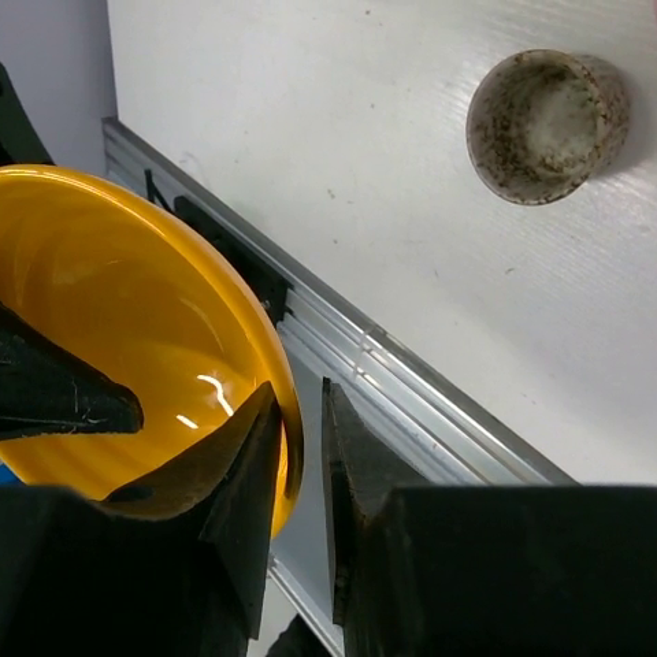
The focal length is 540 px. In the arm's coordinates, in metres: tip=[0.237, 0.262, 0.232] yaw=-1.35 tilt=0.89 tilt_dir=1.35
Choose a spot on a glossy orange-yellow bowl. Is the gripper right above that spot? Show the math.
Glossy orange-yellow bowl: pixel (100, 270)
Going straight down, the gripper lands at: (634, 215)
Gap right in the image: about -0.070 m
Gap up in the image: about 0.020 m (as if seen from straight overhead; perspective puts the point's pixel below the landing spot)
Image right, in the arm's axes = (cos(yaw), sin(yaw)) = (cos(-1.35), sin(-1.35)) = (0.219, -0.976)
Image up, in the arm's axes = (-sin(yaw), cos(yaw)) = (0.976, 0.219)
Move = gap right * image right + gap up * image up = -0.070 * (0.219, -0.976) + 0.020 * (0.976, 0.219) = (0.004, 0.073) m
New position = tip + move = (0.237, 0.262) + (0.004, 0.073) = (0.241, 0.335) m
Length of the move = sqrt(0.004^2 + 0.073^2) = 0.073 m
Lined up (within 0.02 m)? 0.073 >= 0.02, so no
